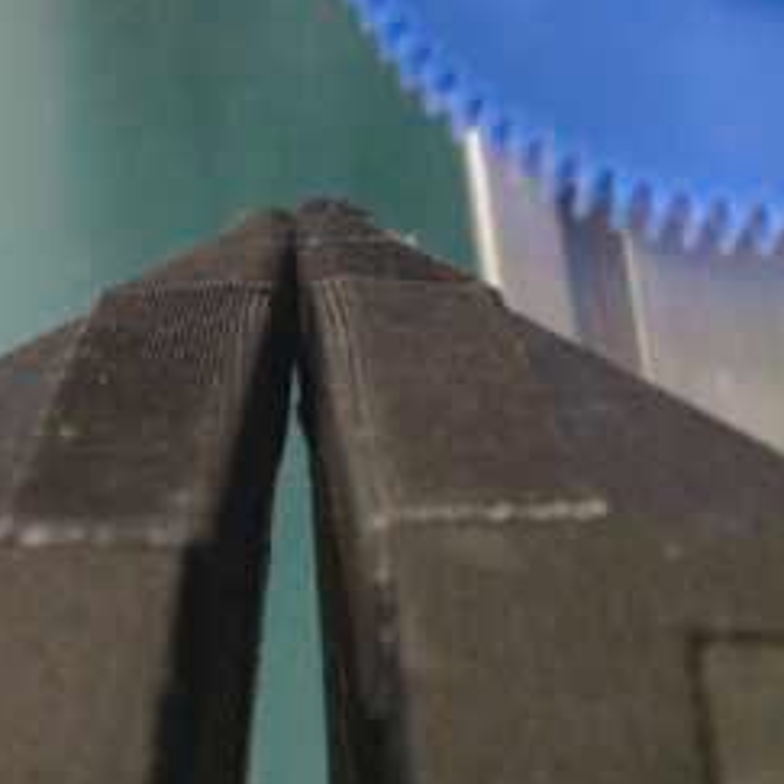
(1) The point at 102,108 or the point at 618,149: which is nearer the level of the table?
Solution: The point at 102,108.
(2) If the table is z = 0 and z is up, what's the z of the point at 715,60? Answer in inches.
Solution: 2.0 inches.
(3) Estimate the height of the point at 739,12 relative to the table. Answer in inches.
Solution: 2.0 inches.
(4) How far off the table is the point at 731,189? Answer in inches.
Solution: 2.0 inches.
